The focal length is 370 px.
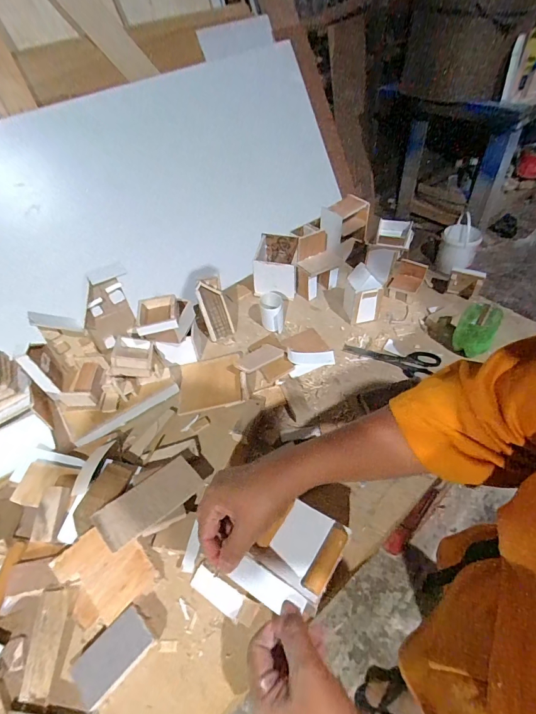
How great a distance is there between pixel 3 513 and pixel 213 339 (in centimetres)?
38.4

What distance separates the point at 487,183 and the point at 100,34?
2.04 m

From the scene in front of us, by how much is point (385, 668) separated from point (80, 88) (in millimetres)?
1815

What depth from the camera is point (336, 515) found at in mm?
399

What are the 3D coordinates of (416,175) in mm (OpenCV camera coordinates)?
(937, -1152, 2324)

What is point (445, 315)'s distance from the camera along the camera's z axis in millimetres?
642

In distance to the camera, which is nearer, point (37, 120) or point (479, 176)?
point (37, 120)

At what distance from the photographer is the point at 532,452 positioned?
1.031 feet

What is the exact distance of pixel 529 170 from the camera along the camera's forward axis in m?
2.19

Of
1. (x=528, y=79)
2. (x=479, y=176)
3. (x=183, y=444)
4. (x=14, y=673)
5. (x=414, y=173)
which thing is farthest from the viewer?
(x=414, y=173)

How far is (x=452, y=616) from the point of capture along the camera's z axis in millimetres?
360

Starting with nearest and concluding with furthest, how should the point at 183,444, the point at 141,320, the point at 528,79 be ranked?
the point at 183,444
the point at 141,320
the point at 528,79

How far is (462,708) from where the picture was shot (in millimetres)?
303

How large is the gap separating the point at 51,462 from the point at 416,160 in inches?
97.18

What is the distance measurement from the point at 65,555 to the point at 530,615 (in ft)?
1.41

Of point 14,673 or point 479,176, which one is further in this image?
point 479,176

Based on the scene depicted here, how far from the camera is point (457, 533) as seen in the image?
112.2 cm

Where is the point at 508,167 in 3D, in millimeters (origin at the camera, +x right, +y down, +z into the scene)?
(1326, -1045, 2025)

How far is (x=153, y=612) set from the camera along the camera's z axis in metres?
0.40

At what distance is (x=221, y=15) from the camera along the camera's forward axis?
1456mm

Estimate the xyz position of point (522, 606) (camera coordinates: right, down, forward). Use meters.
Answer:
(0.183, 0.180, 0.264)

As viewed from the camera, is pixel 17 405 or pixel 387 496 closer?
pixel 387 496

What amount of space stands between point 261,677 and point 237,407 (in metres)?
0.32
